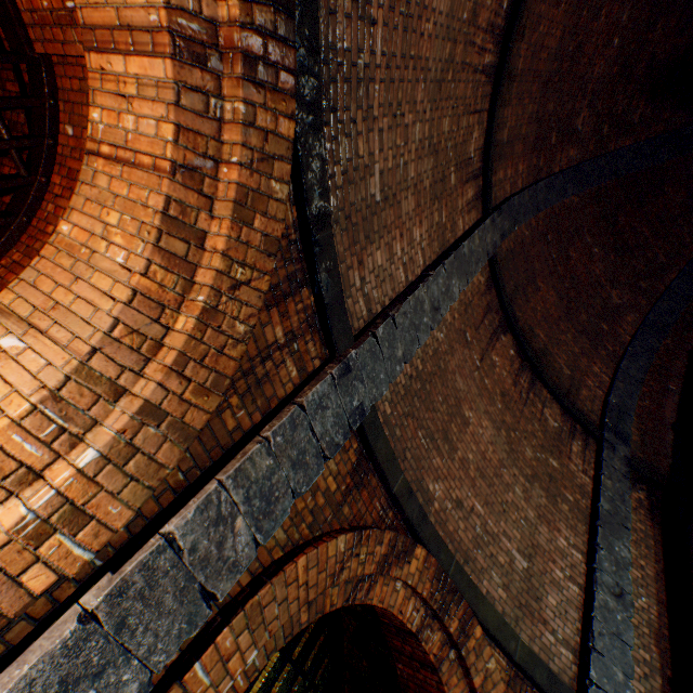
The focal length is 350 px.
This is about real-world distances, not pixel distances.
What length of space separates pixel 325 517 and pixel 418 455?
165 centimetres

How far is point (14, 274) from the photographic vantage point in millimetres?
3172

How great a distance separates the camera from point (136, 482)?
174cm

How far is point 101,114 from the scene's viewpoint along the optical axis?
1920mm

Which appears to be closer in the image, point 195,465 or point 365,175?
point 195,465

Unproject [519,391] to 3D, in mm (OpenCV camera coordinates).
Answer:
(3417, 889, 6855)

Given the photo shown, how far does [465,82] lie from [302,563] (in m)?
5.71

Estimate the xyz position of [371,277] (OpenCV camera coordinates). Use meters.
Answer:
(0.26, -0.71, 3.60)

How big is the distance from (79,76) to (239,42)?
238 cm

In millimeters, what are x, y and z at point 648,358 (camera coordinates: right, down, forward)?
(7880, 325, 9055)

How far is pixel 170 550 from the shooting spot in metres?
1.87

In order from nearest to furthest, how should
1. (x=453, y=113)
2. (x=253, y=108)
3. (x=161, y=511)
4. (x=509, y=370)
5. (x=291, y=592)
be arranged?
(x=253, y=108) → (x=161, y=511) → (x=291, y=592) → (x=453, y=113) → (x=509, y=370)

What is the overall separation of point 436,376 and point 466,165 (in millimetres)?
3318

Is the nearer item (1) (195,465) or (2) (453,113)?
(1) (195,465)

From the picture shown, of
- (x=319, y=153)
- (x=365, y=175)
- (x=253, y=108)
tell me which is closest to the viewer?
(x=253, y=108)

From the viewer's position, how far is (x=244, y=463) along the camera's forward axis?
2225 millimetres

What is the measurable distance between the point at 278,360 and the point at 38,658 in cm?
186

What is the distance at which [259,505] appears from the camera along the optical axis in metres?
2.34

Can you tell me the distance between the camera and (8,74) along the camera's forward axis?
3566 millimetres

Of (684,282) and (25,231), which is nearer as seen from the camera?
(25,231)

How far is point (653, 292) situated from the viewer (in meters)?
9.70

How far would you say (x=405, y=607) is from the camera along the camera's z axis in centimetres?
371

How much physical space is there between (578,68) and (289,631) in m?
10.8
